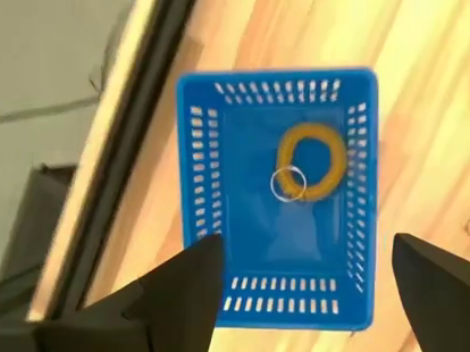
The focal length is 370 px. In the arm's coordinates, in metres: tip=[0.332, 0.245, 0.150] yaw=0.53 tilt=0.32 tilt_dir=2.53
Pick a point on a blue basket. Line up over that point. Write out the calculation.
Blue basket: at (204, 151)
Spot straight below the gripper: (322, 201)
Gap right in the picture ≈ -0.074 m
Gap up in the picture ≈ 0.035 m
Picture right, in the arm's axes = (cos(yaw), sin(yaw)) = (cos(0.53), sin(0.53)) = (0.863, 0.506)
Picture up, in the arm's axes = (-sin(yaw), cos(yaw)) = (-0.506, 0.863)
Move = gap right * picture right + gap up * picture up = -0.074 * (0.863, 0.506) + 0.035 * (-0.506, 0.863) = (-0.082, -0.007) m
Target = tip + move = (0.332, 0.245) + (-0.082, -0.007) = (0.250, 0.238) m
Length of the move = sqrt((-0.082)^2 + (-0.007)^2) = 0.082 m
Lined up before the move (within 0.02 m)? 0.082 >= 0.02, so no
